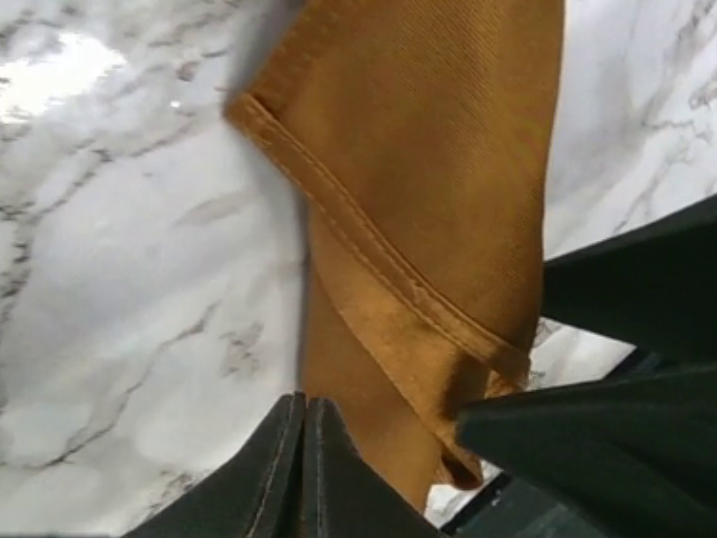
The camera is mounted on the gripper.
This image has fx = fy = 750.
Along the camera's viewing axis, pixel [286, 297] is 19.6 cm out.
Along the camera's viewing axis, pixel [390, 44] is 14.8 cm out.
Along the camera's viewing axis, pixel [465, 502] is 30.4 cm out.
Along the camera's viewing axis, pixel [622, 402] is 15.5 cm out.
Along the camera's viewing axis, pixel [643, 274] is 20.5 cm out.
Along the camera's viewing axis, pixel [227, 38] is 15.7 cm out.
